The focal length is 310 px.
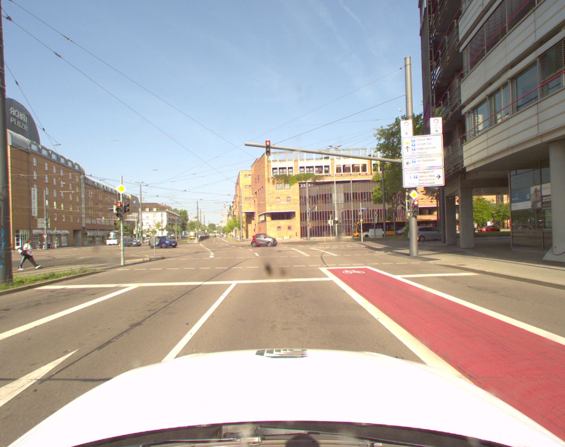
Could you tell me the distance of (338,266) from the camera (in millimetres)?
13537

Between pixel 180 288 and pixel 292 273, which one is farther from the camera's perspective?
pixel 292 273

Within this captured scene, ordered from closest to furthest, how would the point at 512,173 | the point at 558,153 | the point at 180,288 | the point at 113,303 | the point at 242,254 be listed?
the point at 113,303 < the point at 180,288 < the point at 558,153 < the point at 512,173 < the point at 242,254

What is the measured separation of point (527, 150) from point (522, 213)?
4.56 m

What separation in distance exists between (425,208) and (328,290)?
79.2 m

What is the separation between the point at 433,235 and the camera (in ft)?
112

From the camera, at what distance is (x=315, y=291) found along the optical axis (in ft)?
25.7

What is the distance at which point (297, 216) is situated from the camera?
72.4m

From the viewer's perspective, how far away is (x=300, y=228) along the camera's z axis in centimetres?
7232

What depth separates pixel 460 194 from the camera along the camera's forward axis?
20.7m

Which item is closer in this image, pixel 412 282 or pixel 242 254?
pixel 412 282

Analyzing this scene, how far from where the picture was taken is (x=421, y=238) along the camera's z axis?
34.1m

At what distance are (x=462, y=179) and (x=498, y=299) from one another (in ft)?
52.9

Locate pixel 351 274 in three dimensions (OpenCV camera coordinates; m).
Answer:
(2.37, 1.75, 10.87)

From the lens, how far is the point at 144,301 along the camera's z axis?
6.91m

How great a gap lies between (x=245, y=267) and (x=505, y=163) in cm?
1291

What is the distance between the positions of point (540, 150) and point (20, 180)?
255 ft

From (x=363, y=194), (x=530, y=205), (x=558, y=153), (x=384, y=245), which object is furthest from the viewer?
(x=363, y=194)

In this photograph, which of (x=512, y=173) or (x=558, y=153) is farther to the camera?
(x=512, y=173)

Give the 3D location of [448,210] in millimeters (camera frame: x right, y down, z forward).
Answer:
(13294, -1037, 25463)

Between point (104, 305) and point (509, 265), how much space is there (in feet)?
42.0

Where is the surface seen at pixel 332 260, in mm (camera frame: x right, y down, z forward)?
(2606, 1943, 16590)

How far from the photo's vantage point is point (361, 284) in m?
8.86
